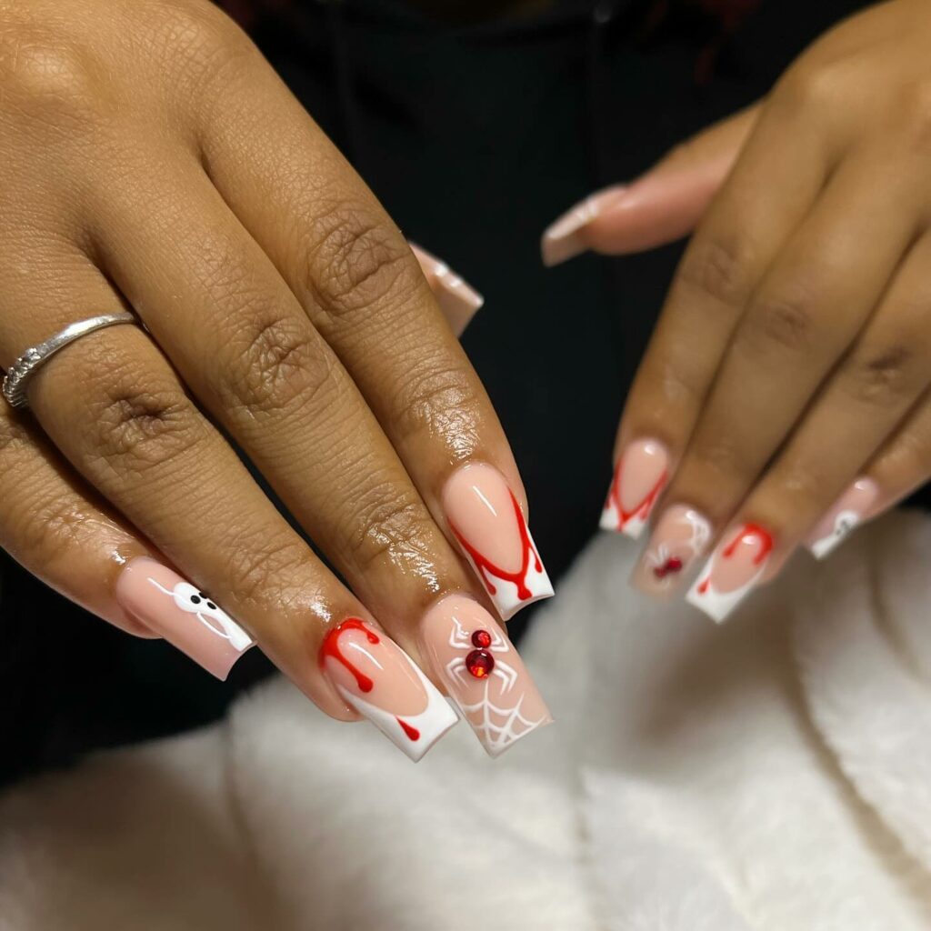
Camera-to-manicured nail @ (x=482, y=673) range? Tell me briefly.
I'd estimate 19.8 cm.
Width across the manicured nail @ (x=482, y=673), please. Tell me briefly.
I'd estimate 1.1 cm.
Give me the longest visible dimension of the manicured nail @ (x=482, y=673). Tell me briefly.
That's around 2.2 cm.
